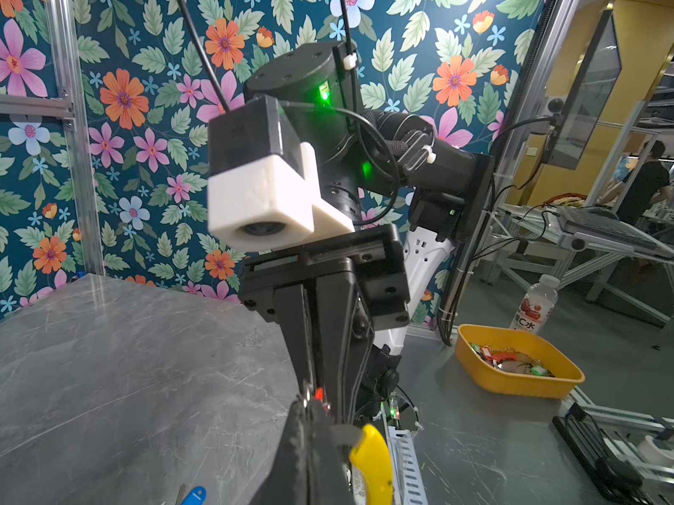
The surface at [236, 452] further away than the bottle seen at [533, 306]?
no

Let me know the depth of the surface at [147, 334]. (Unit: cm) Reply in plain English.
The range from the camera to the surface at [147, 334] is 57.8 cm.

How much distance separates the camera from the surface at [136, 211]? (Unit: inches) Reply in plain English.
The surface at [136, 211] appears at a camera distance of 28.8 in.

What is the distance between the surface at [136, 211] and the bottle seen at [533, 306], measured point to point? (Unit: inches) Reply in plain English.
Between the surface at [136, 211] and the bottle seen at [533, 306], the distance is 43.7 in.

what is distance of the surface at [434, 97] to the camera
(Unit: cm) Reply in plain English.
Relative to the camera, the surface at [434, 97] sits at a depth of 64.8 cm.

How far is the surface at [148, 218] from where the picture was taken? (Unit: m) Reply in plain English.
Along the camera's viewing axis, the surface at [148, 218] is 0.740 m out.

